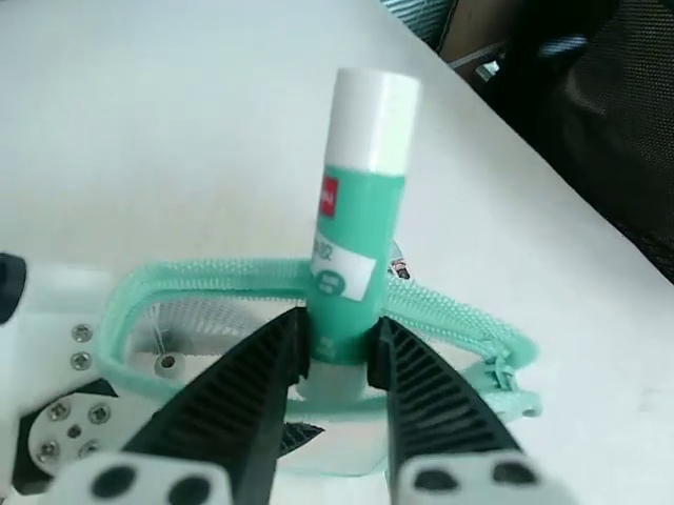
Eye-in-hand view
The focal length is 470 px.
The surface at 226,233 further away than the glue stick near 358,210? Yes.
What's the 3D distance the glue stick near 358,210 to the surface at 546,123? It comes to 41.4 cm.
If you measured straight from the mint-green pouch near 212,276 to the surface at 2,227 with a ruler, what would you get? ~22.3 cm
distance from camera to the mint-green pouch near 212,276? It's roughly 15.8 cm from the lens.
I need to know which is nearer the camera, the surface at 167,216 or the surface at 484,165. The surface at 167,216 is nearer the lens.
What is the true 3D distance from the surface at 339,307 to the surface at 226,233? Approximately 21.7 cm.
What's the camera depth reading for the surface at 390,38? About 43.2 cm from the camera.
Give the depth of the surface at 339,307 relative to the camera. That's 13.0 cm.
